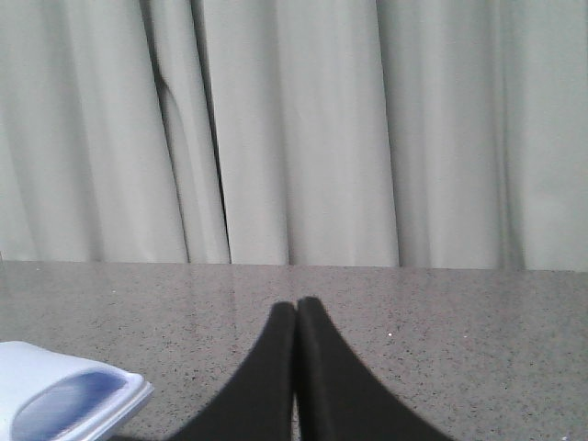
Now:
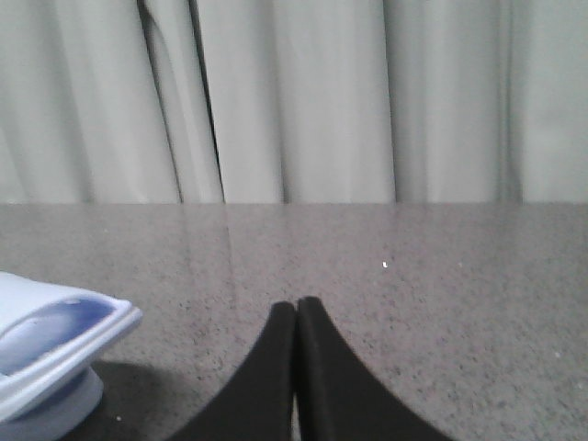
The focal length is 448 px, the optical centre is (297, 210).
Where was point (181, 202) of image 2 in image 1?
[188, 262]
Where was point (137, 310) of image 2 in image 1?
[149, 385]
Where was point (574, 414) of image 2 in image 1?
out of view
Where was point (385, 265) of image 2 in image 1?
[390, 335]
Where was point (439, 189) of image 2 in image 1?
[442, 255]
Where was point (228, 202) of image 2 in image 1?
[234, 263]
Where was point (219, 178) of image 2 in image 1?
[226, 239]
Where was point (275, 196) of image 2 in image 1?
[280, 258]
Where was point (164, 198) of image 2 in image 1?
[172, 258]
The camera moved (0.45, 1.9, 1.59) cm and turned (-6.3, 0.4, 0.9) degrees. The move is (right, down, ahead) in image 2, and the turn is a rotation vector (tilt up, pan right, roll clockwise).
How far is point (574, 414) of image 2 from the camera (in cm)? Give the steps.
Same point in image 1: out of view, so can't triangulate
Depth by eye ≈ 25.8 cm
